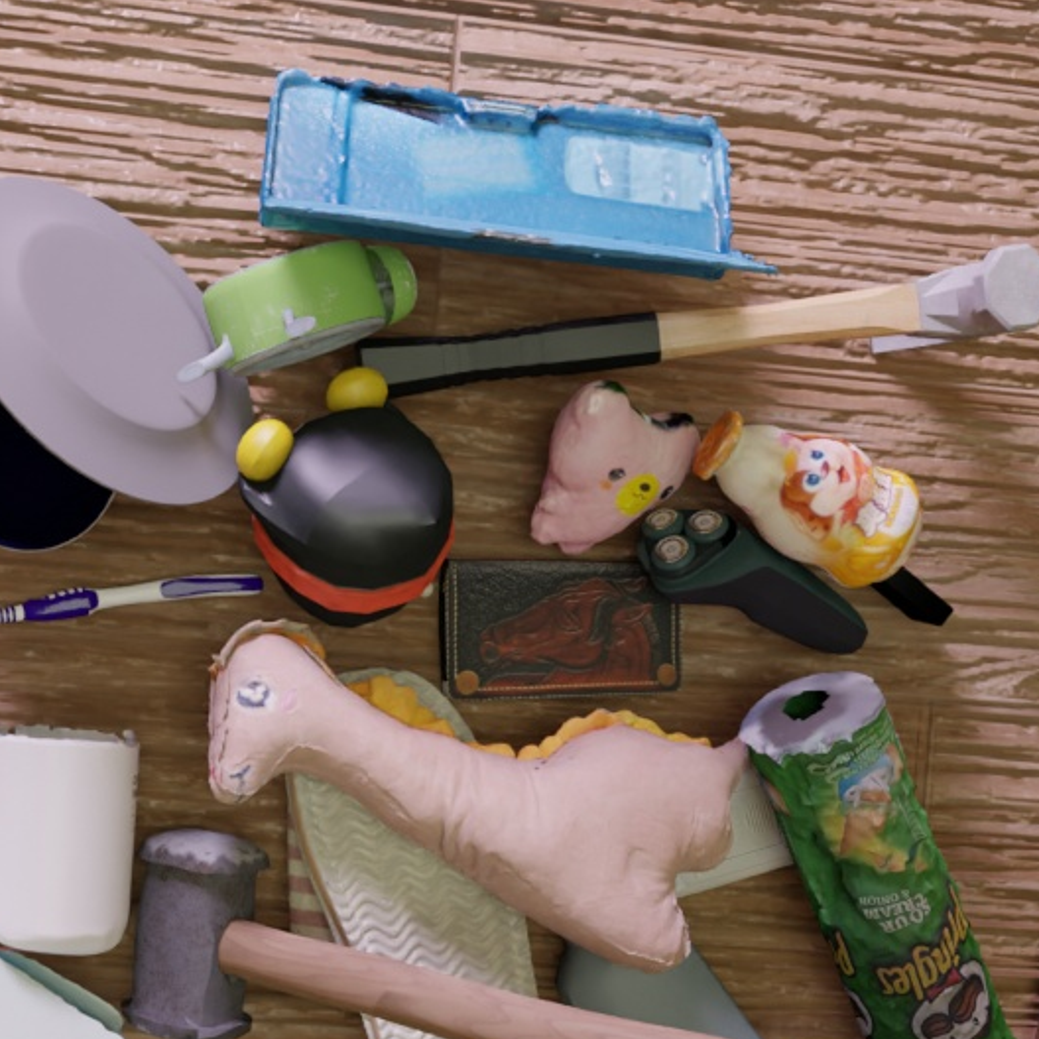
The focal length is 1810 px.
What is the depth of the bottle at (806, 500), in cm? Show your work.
Edge pixels: (703, 439), (912, 548)
Physical span parallel to the image plane ~ 11.5 cm
Span in pixels = sqrt((912 - 703)**2 + (548 - 439)**2) = 236 px
Depth = focal length * physical span / span in pixels = 1810 * 11.5 / 236 = 88.2 cm
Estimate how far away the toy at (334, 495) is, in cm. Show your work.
Edge pixels: (260, 419), (377, 620)
Physical span parallel to the image plane ~ 11.2 cm
Span in pixels = sqrt((377 - 260)**2 + (620 - 419)**2) = 233 px
Depth = focal length * physical span / span in pixels = 1810 * 11.2 / 233 = 87.0 cm
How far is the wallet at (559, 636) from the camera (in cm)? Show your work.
Edge pixels: (441, 629), (679, 629)
Physical span parallel to the image plane ~ 12.2 cm
Span in pixels = 679 - 441 = 238 px
Depth = focal length * physical span / span in pixels = 1810 * 12.2 / 238 = 92.8 cm
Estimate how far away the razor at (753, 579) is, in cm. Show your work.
Edge pixels: (639, 548), (866, 624)
Physical span parallel to the image plane ~ 12.1 cm
Span in pixels = sqrt((866 - 639)**2 + (624 - 548)**2) = 239 px
Depth = focal length * physical span / span in pixels = 1810 * 12.1 / 239 = 91.6 cm
